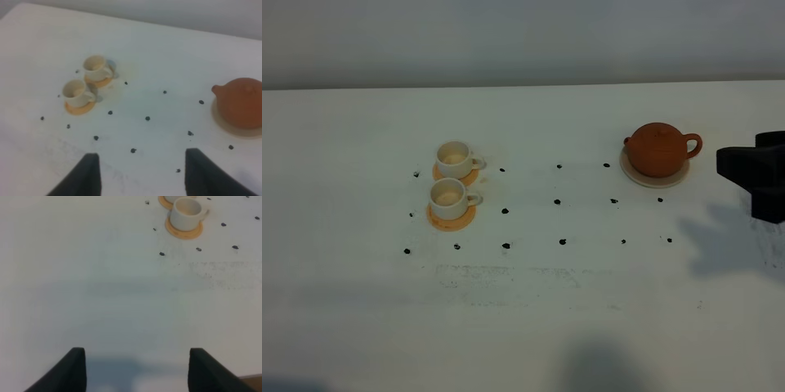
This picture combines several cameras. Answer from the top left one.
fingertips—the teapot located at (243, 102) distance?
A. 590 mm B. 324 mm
B. 324 mm
